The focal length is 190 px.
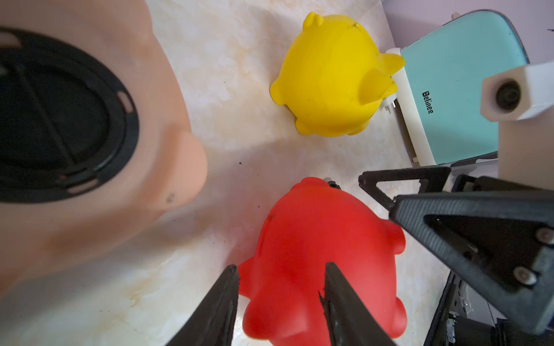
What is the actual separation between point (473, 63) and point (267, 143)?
41.8cm

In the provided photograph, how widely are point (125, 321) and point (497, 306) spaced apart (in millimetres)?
214

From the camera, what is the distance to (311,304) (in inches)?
3.95

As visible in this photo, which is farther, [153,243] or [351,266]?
[153,243]

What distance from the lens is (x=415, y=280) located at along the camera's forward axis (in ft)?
1.152

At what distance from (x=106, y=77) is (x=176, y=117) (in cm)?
2.2

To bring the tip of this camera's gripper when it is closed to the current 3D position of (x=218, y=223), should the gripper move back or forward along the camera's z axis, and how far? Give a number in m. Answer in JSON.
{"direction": "forward", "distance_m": 0.072}

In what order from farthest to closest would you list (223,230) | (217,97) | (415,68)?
(415,68), (217,97), (223,230)

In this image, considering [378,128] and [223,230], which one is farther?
[378,128]

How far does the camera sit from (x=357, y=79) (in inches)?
6.80

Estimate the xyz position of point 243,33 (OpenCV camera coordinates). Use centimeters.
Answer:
(-4.1, -14.4, 22.5)

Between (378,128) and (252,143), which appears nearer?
(252,143)

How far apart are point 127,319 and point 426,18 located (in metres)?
0.824

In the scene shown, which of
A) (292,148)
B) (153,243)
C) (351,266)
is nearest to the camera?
(351,266)

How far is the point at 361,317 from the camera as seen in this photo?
63 mm

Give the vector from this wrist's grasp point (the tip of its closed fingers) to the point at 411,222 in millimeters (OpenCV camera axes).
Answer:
(78, -19, 19)

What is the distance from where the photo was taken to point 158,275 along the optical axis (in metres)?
0.136

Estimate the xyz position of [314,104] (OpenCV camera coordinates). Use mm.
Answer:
(36, -57, 193)

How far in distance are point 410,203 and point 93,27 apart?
0.156 meters

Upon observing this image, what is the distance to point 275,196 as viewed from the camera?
0.208m

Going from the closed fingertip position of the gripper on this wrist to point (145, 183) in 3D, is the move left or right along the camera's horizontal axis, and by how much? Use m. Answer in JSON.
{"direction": "left", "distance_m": 0.045}

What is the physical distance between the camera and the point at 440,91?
389mm

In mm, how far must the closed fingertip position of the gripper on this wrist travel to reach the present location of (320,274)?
24

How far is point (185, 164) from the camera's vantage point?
7.1 centimetres

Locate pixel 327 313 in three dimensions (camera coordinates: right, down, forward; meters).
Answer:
(0.022, 0.062, 0.087)

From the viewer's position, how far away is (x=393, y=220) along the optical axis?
0.118 m

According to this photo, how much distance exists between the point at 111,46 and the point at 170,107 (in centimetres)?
2.3
